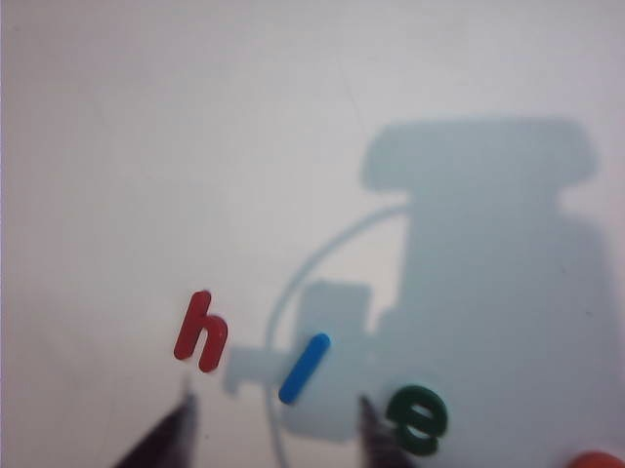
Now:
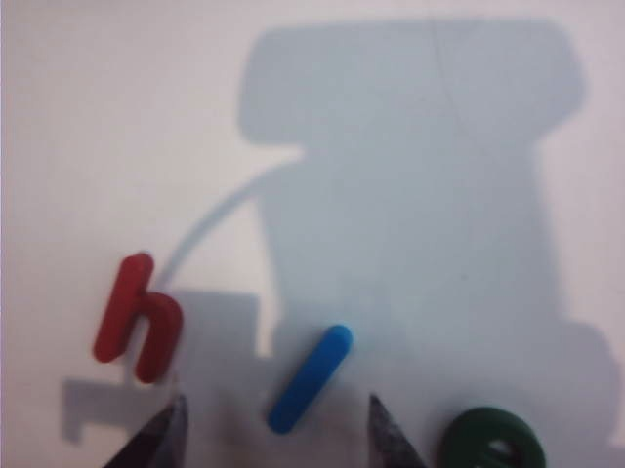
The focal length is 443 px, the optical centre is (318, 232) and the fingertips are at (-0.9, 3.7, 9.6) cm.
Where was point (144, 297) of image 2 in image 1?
[205, 317]
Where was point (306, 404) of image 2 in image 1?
[301, 385]
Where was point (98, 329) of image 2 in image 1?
[177, 338]
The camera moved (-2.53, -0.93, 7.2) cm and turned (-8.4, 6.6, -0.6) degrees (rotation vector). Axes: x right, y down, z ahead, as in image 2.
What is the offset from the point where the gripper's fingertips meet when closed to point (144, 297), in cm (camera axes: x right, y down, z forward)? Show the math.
Match in image 1: (205, 317)
Lens distortion: small
Corrected for the turn = (205, 317) rotated by (8.4, -6.6, 0.6) degrees = (151, 251)
Parallax in y = 251 − 297 = -46 px
Pixels from centre = 251 − 232 = 19 px
Depth = (focal length × move down − pixels from centre × move ahead) ÷ parallax = (443 × (-0.93) − 19 × 7.2) ÷ (-46) = (-411.99 − 136.8) ÷ (-46) = -548.79 ÷ (-46) = 11.9 cm
Right of the camera = (x − centre x) × depth ÷ focal length = (144 − 318) × 11.9 ÷ 443 = -4.7 cm
Down from the camera = (y − centre y) × depth ÷ focal length = (297 − 232) × 11.9 ÷ 443 = 1.7 cm
Offset = (right, down, depth) − fingertips = (-4.7, 1.7, 11.9) − (-0.9, 3.7, 9.6) = (-3.8, -2.0, 2.3) cm
Would closing now pinch that exact spot? no
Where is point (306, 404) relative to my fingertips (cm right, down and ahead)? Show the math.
Match in image 1: (301, 385)
Lens distortion: small
Corrected for the turn = (301, 385) rotated by (8.4, -6.6, 0.6) degrees = (250, 316)
Parallax in y = 316 − 404 = -88 px
Pixels from centre = 316 − 232 = 84 px
Depth = (focal length × move down − pixels from centre × move ahead) ÷ parallax = (443 × (-0.93) − 84 × 7.2) ÷ (-88) = (-411.99 − 604.8) ÷ (-88) = -1016.79 ÷ (-88) = 11.6 cm
Right of the camera = (x − centre x) × depth ÷ focal length = (306 − 318) × 11.6 ÷ 443 = -0.3 cm
Down from the camera = (y − centre y) × depth ÷ focal length = (404 − 232) × 11.6 ÷ 443 = 4.5 cm
Offset = (right, down, depth) − fingertips = (-0.3, 4.5, 11.6) − (-0.9, 3.7, 9.6) = (0.6, 0.8, 2.0) cm
Would closing now pinch that exact spot? maybe
